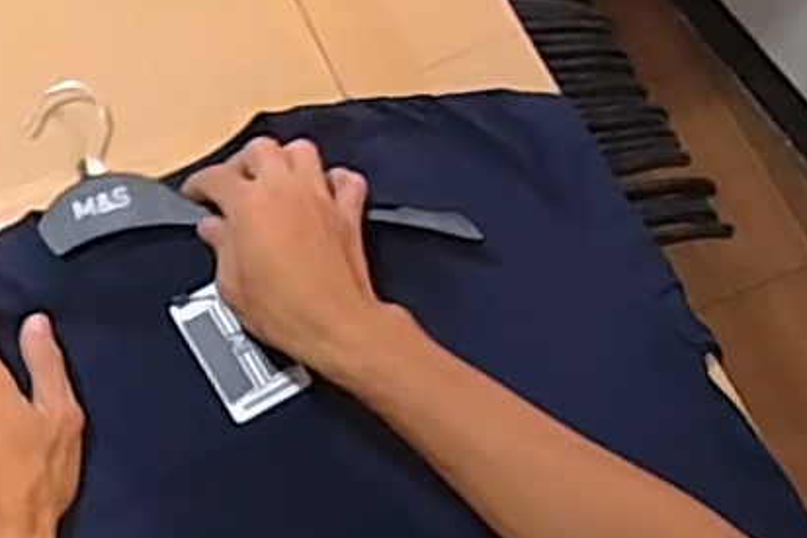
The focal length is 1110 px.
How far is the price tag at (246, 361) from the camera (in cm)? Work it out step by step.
Edges: (204, 286), (277, 408)
Real size ≈ 8.2 cm
Size in the image = √((277 - 204)² + (408 - 286)²) = 142 px
Depth = focal length × real size / size in the image = 1110 × 8.2 / 142 = 64.1 cm
